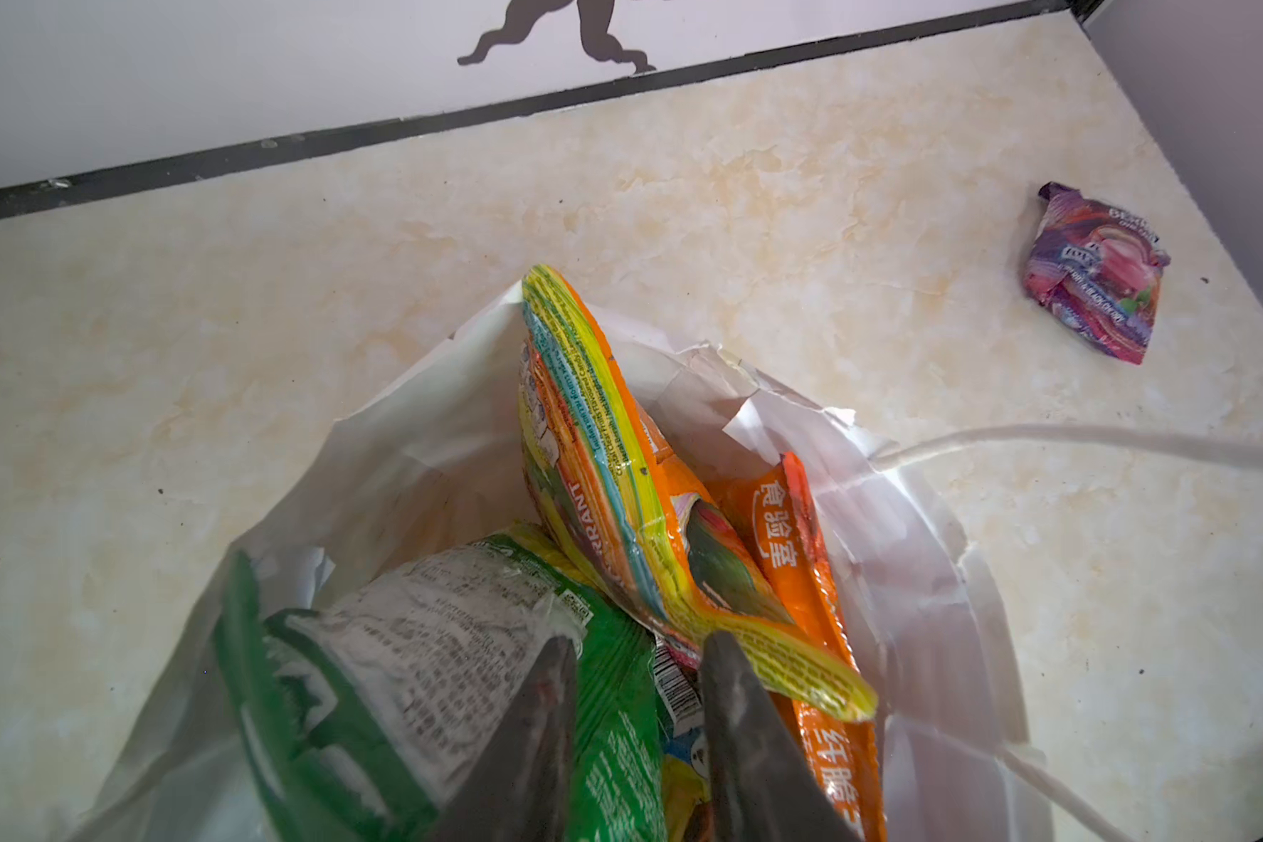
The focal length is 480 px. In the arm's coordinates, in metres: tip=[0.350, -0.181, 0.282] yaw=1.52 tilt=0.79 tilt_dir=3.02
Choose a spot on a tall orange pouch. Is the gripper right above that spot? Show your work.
Tall orange pouch: at (772, 514)
Where the gripper would land: (608, 593)
Error right in the picture ≈ 0.048 m
Error up in the picture ≈ 0.033 m
Picture right, in the arm's axes = (cos(yaw), sin(yaw)) = (cos(1.52), sin(1.52)) = (0.051, 0.999)
Picture up, in the arm's axes = (-sin(yaw), cos(yaw)) = (-0.999, 0.051)
Move = error right × picture right + error up × picture up = 0.048 × (0.051, 0.999) + 0.033 × (-0.999, 0.051) = (-0.031, 0.050) m
Target = tip + move = (0.350, -0.181) + (-0.031, 0.050) = (0.319, -0.131) m
Distance to move = √((-0.031)² + 0.050²) = 0.059 m
Lined up (within 0.02 m)? 0.059 ≥ 0.02, so no
